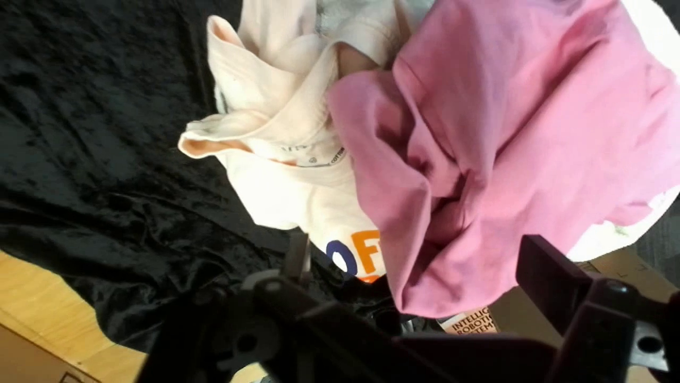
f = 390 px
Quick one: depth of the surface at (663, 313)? ~11.1 centimeters
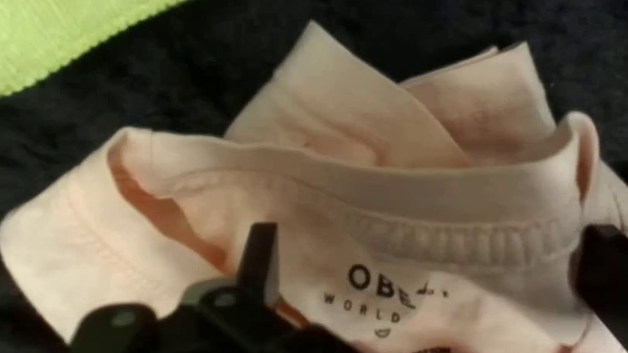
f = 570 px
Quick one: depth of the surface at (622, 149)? ~19.9 centimeters
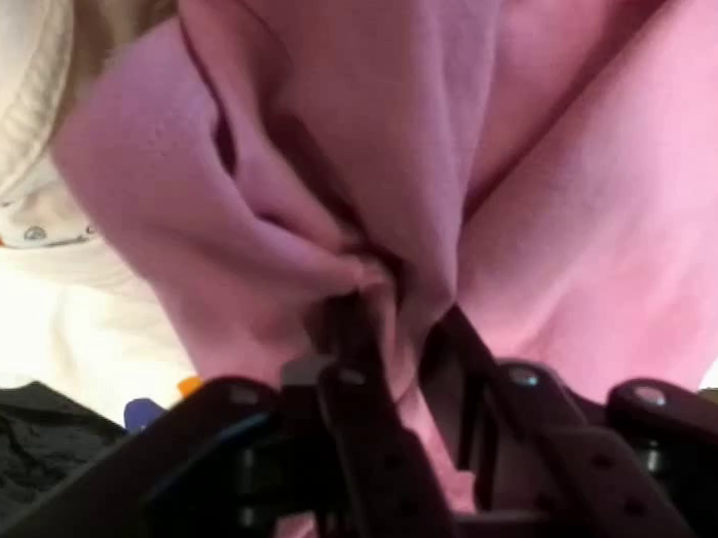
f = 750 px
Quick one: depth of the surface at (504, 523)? ~10.0 centimeters
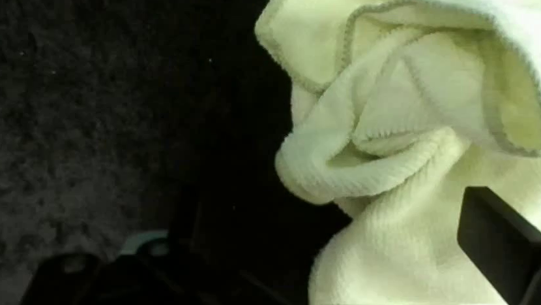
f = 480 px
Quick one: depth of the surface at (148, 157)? ~22.4 centimeters
